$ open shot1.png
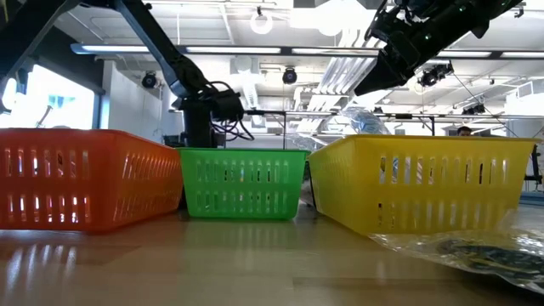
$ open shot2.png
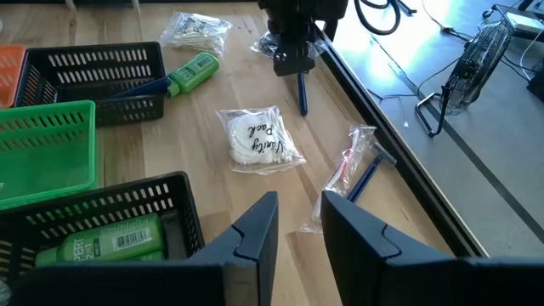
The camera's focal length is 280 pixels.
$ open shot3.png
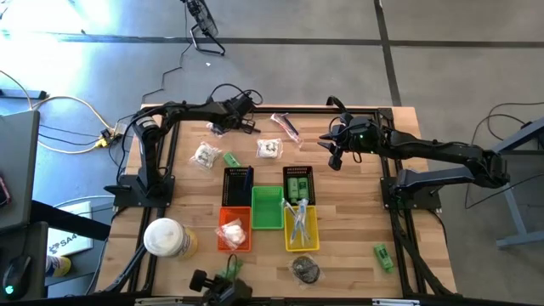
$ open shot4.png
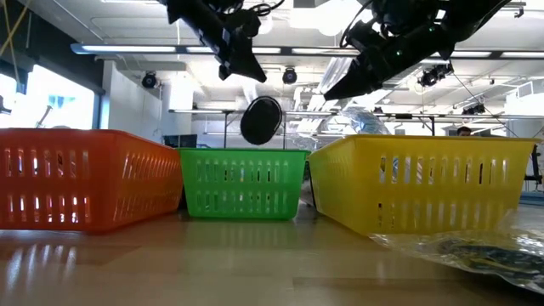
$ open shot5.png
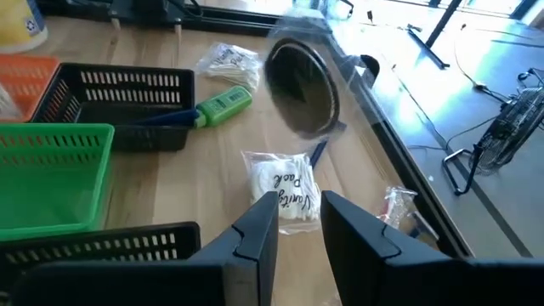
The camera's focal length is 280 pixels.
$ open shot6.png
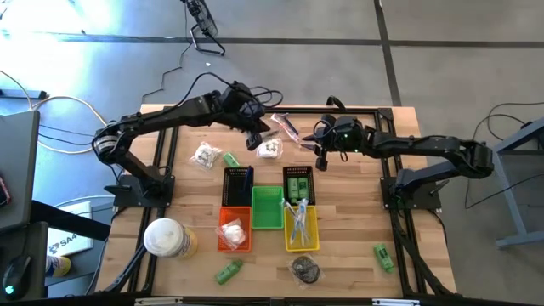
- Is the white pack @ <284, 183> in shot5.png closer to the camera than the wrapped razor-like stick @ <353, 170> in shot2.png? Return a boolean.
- true
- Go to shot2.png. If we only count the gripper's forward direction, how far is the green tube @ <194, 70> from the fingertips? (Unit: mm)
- 326 mm
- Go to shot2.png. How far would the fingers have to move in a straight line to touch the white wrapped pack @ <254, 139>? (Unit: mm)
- 238 mm
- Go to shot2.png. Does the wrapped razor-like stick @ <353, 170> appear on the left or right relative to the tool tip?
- right
